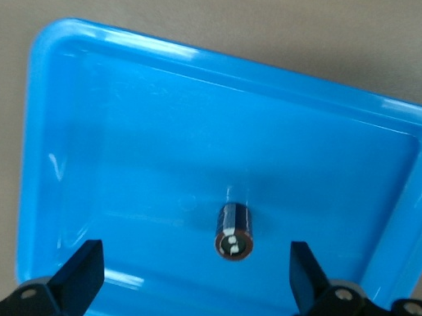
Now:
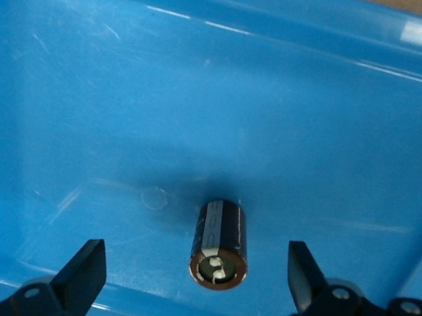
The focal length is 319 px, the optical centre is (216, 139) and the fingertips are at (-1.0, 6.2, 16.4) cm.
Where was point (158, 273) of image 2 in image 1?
[188, 260]
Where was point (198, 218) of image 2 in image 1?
[219, 215]
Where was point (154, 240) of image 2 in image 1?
[186, 234]
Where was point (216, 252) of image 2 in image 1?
[233, 232]
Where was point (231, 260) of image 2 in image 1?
[242, 239]
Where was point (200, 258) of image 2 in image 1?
[222, 237]
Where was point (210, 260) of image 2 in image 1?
[229, 238]
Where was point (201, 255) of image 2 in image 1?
[222, 234]
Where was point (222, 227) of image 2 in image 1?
[236, 218]
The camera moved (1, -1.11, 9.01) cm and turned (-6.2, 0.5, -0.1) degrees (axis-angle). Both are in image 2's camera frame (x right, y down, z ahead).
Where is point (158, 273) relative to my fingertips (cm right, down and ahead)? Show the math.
Same point in image 1: (188, 260)
Lens distortion: small
Corrected for the turn = (188, 260) rotated by (6.2, -0.5, 0.1) degrees = (186, 222)
Shift in y = 222 - 273 = -51 px
Pixels from centre = 222 - 139 = 83 px
Depth = (focal length · move down - pixels from centre · move ahead) / shift = (319 · (-1.11) - 83 · 9.01) / (-51) = (-354.09 - 747.83) / (-51) = -1101.92 / (-51) = 21.6 cm
Right of the camera = (x - centre x) · depth / focal length = (158 - 216) · 21.6 / 319 = -3.9 cm
Down from the camera = (y - centre y) · depth / focal length = (273 - 139) · 21.6 / 319 = 9.1 cm
Offset = (right, down, depth) - fingertips = (-3.9, 9.1, 21.6) - (-1.0, 6.2, 16.4) = (-2.9, 2.9, 5.2) cm
Is that point where the fingertips would close? no
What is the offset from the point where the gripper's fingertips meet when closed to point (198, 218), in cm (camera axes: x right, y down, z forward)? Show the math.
Same point in image 1: (219, 215)
Lens distortion: small
Corrected for the turn = (219, 215) rotated by (6.2, -0.5, 0.1) degrees = (216, 179)
Shift in y = 179 - 218 = -39 px
Pixels from centre = 179 - 139 = 40 px
Depth = (focal length · move down - pixels from centre · move ahead) / shift = (319 · (-1.11) - 40 · 9.01) / (-39) = (-354.09 - 360.4) / (-39) = -714.49 / (-39) = 18.3 cm
Right of the camera = (x - centre x) · depth / focal length = (198 - 216) · 18.3 / 319 = -1.0 cm
Down from the camera = (y - centre y) · depth / focal length = (218 - 139) · 18.3 / 319 = 4.5 cm
Offset = (right, down, depth) - fingertips = (-1.0, 4.5, 18.3) - (-1.0, 6.2, 16.4) = (0.0, -1.7, 1.9) cm
Is that point where the fingertips would close? no
